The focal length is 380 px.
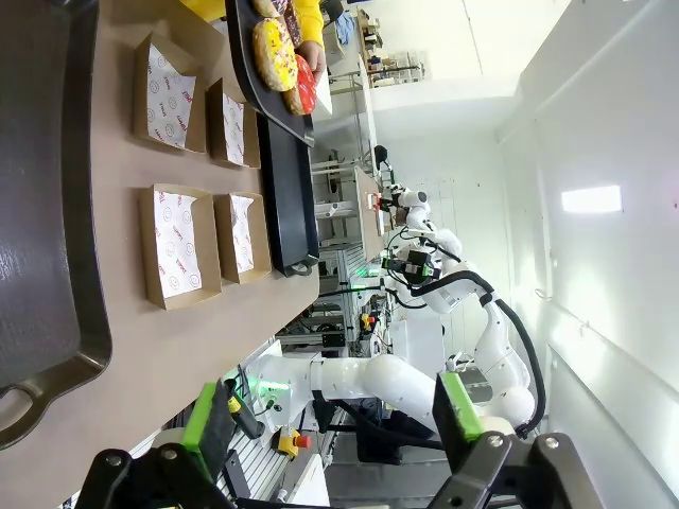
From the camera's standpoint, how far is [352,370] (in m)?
0.951

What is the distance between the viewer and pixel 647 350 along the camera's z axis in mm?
1755

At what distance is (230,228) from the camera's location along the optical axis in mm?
567

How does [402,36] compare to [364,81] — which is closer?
[364,81]

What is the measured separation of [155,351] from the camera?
41.0cm

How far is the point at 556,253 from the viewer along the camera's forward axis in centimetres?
320.7

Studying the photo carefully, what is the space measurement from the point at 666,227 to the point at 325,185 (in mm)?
4007

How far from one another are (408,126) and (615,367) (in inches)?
131.03

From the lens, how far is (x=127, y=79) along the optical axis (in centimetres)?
37.8

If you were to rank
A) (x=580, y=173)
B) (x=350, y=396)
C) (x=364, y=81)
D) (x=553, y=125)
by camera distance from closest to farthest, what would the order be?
(x=350, y=396) < (x=580, y=173) < (x=553, y=125) < (x=364, y=81)

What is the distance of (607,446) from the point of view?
2132 millimetres

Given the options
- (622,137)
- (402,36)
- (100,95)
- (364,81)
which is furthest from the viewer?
(402,36)

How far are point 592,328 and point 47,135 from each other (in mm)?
3261

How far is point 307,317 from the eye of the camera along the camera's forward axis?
2.607m

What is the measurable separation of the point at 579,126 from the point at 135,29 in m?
3.001

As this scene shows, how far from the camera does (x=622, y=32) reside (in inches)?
59.95

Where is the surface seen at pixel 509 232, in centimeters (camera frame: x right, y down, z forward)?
(210.9, -32.6, 441.8)

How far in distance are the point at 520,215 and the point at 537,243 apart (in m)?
0.548

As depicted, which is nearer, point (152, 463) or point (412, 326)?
point (152, 463)

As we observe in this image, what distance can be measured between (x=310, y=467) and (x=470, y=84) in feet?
12.946

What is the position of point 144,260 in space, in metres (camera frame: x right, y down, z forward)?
(-0.225, 0.001, 0.408)

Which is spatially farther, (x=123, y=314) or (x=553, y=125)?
(x=553, y=125)

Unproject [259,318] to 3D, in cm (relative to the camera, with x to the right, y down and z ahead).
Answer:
(-14.8, 11.1, 70.3)
